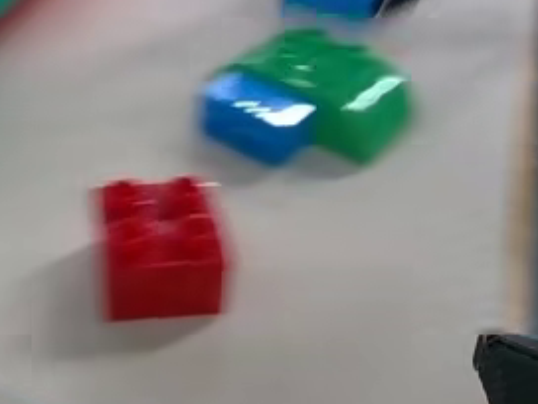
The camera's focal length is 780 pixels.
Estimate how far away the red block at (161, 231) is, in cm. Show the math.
Real size: about 3.6 cm
Opposite edges: (159, 184), (167, 315)
Size in pixels = sqrt((167 - 159)^2 + (315 - 184)^2) = 131 px
Depth = focal length * real size / size in pixels = 780 * 3.6 / 131 = 21.4 cm
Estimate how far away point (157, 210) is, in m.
0.207
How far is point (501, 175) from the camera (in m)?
0.246
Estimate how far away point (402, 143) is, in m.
0.257
